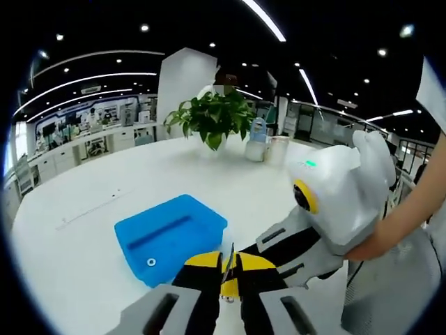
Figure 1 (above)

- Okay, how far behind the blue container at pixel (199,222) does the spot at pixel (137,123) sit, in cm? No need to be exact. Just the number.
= 215
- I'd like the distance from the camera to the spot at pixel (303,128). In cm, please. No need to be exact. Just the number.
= 492
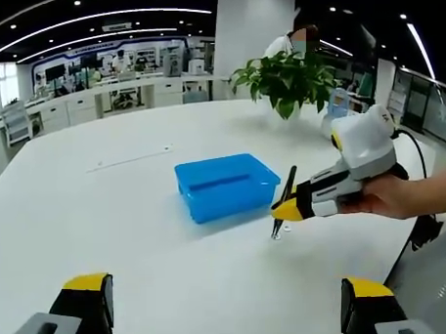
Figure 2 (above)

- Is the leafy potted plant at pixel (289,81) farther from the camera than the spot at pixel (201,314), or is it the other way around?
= leafy potted plant at pixel (289,81)
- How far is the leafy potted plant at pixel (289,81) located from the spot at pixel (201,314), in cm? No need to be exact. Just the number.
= 63
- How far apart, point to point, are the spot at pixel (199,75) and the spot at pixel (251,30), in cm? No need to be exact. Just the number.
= 105
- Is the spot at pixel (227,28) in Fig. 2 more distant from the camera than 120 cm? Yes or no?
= Yes.
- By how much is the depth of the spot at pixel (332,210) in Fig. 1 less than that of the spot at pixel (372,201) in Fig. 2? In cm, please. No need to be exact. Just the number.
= 15
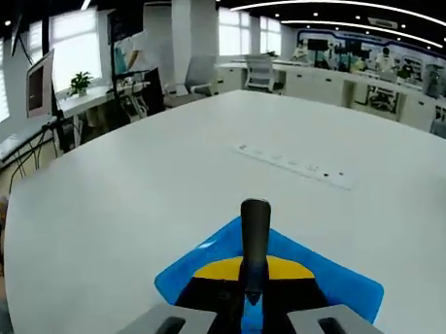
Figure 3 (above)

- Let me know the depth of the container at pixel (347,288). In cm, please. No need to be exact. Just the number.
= 14
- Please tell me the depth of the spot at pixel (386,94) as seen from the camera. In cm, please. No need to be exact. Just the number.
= 305
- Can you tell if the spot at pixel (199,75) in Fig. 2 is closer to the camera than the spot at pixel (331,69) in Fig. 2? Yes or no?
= No.
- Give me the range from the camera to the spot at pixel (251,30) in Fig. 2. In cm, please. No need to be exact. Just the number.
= 255
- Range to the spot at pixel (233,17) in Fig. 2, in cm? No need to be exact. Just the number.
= 261
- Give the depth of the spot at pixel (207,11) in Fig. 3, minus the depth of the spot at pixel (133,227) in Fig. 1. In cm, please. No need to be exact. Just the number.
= 278
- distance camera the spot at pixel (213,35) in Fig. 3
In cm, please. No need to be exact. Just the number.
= 337
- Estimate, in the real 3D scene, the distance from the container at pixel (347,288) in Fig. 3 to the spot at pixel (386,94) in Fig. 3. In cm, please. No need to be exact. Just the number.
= 462
